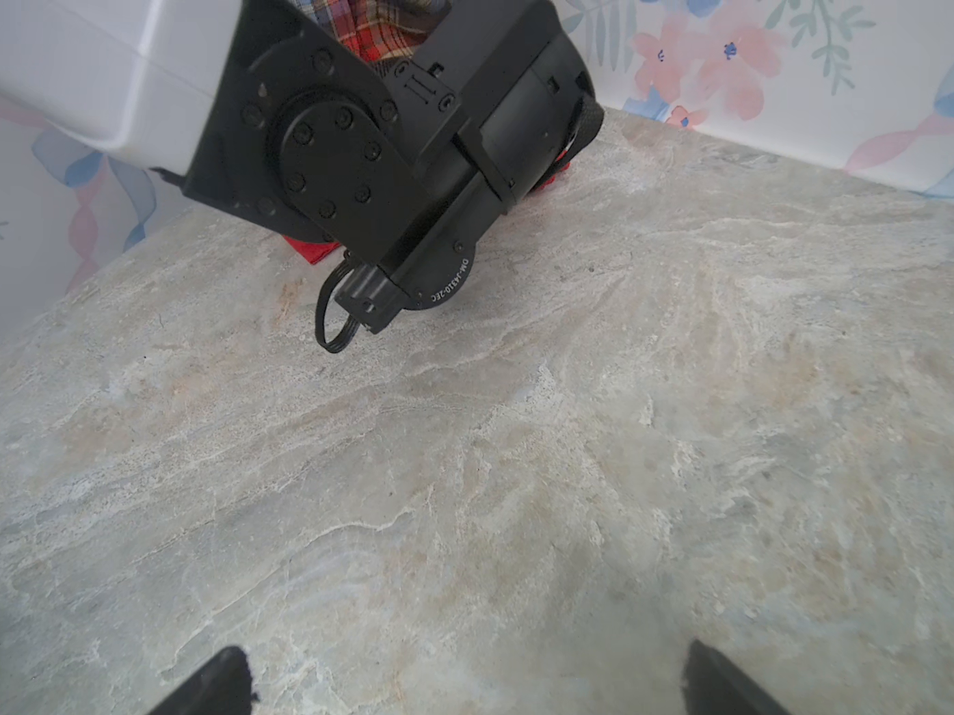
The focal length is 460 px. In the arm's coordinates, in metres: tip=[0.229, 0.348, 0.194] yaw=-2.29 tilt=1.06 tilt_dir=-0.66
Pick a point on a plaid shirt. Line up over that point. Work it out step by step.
Plaid shirt: pixel (381, 29)
Where the gripper would land: (499, 710)
Error right in the image ≈ -0.063 m
Error up in the image ≈ 0.393 m
Image right, in the arm's axes = (cos(yaw), sin(yaw)) = (cos(-2.29), sin(-2.29)) = (-0.659, -0.752)
Image up, in the arm's axes = (-sin(yaw), cos(yaw)) = (0.752, -0.659)
Move = error right × image right + error up × image up = -0.063 × (-0.659, -0.752) + 0.393 × (0.752, -0.659) = (0.337, -0.212) m
New position = tip + move = (0.229, 0.348) + (0.337, -0.212) = (0.566, 0.136) m
Distance to move = √(0.337² + (-0.212)²) = 0.398 m
Already lined up (within 0.02 m)? 0.398 ≥ 0.02, so no
